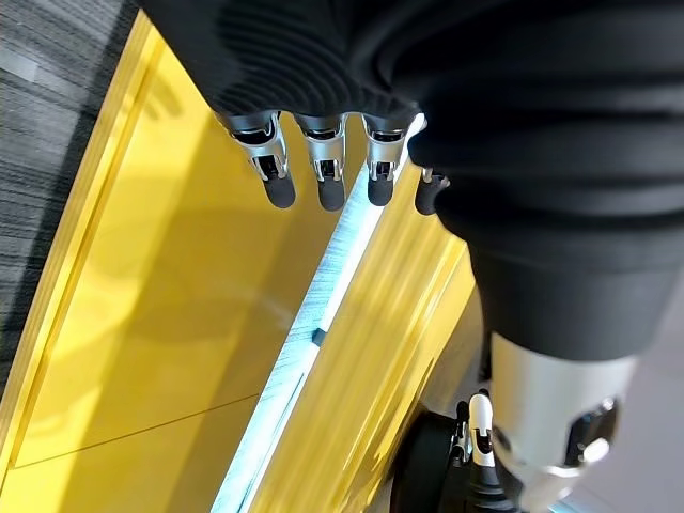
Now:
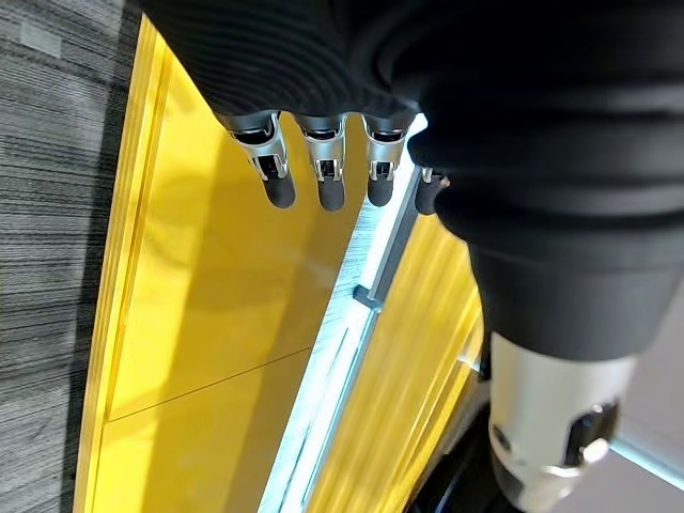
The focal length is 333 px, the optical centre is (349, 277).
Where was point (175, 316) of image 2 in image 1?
[109, 352]
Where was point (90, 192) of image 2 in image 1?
[39, 214]
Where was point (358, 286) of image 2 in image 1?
[318, 330]
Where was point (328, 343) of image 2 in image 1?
[280, 390]
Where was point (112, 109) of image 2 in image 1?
[78, 135]
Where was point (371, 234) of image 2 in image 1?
[335, 277]
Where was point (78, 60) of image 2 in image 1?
[51, 86]
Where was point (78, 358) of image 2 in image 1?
out of view
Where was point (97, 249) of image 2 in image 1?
[35, 273]
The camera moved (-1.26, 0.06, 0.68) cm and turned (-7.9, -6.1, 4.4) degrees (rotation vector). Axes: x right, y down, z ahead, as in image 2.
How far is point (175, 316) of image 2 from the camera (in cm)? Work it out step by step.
Match in image 1: (109, 352)
Lens distortion: small
Without the rotation = (109, 352) rotated by (7.9, 6.1, -4.4) degrees = (168, 317)
Disparity in x = 168 - 175 = -7 px, too small to triangulate
Depth ~ 44.6 cm
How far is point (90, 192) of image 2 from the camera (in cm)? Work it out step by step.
Match in image 1: (39, 214)
Lens distortion: small
Without the rotation = (39, 214) rotated by (7.9, 6.1, -4.4) degrees = (86, 194)
Disparity in x = 86 - 90 = -4 px, too small to triangulate
Depth ~ 48.7 cm
